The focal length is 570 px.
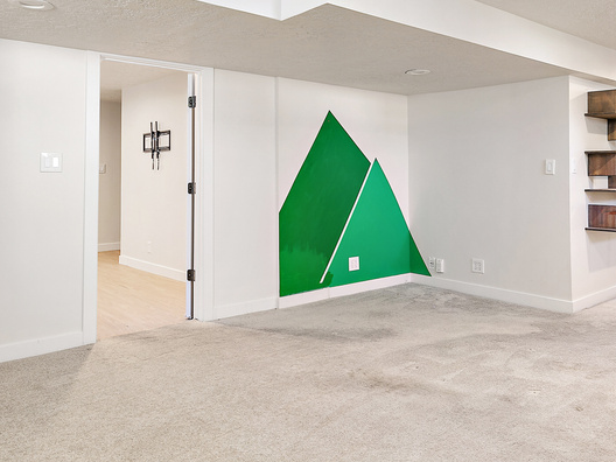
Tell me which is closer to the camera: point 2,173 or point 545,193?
point 2,173

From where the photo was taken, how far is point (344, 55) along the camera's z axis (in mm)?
4097

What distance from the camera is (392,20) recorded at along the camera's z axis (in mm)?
3182

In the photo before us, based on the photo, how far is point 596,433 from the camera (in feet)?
8.53

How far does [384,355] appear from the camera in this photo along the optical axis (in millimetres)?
3775

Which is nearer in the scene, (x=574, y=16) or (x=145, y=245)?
(x=574, y=16)

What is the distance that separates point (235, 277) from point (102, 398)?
1.89m

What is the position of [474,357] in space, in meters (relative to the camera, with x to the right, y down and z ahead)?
(1.08, 0.81, 3.69)

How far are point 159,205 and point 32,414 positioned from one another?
159 inches

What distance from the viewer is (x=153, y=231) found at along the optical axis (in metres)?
6.88

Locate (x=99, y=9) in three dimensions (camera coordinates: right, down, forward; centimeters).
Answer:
(-111, -119, 304)

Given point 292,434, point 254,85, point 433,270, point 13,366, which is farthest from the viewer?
point 433,270

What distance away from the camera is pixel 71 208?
3.96m

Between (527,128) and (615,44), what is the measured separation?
3.33 feet

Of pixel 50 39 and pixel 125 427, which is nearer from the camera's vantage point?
pixel 125 427

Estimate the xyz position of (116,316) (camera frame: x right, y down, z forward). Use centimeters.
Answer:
(-160, 71, 489)

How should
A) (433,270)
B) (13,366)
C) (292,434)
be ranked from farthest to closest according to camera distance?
(433,270) > (13,366) > (292,434)

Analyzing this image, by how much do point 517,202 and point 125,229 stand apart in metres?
4.91

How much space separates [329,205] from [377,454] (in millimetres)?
3258

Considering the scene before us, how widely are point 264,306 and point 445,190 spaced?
2.25 m

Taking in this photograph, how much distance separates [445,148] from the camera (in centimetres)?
581

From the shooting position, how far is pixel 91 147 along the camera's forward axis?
4029 mm

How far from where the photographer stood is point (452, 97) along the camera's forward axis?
5709 millimetres
